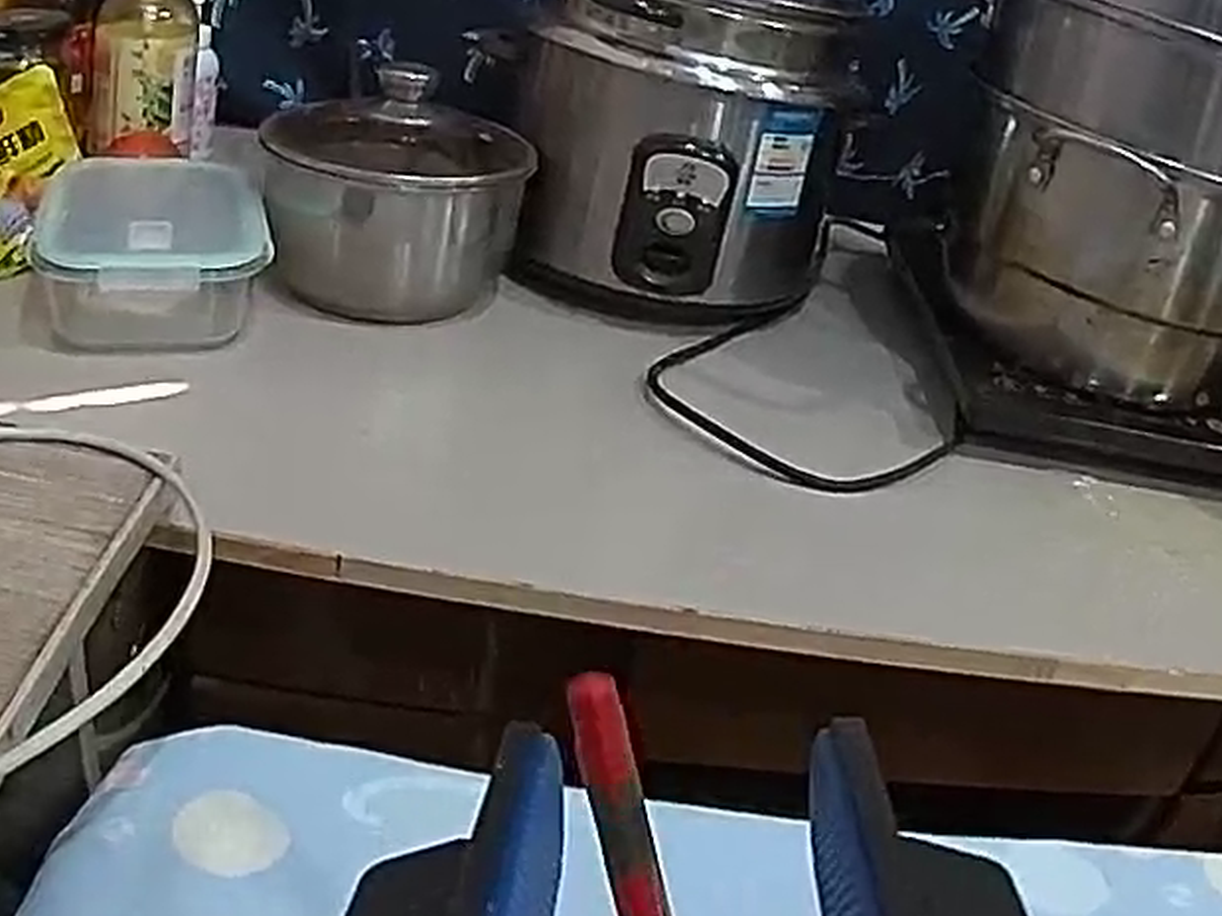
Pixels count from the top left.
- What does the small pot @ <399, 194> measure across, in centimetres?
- About 17.1 centimetres
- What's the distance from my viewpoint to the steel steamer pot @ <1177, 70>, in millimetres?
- About 674 millimetres
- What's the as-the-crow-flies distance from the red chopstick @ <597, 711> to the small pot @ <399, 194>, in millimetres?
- About 585 millimetres
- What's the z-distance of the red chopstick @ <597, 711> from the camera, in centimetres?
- About 20.5 centimetres
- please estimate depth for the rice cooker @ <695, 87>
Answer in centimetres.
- About 76.7 centimetres
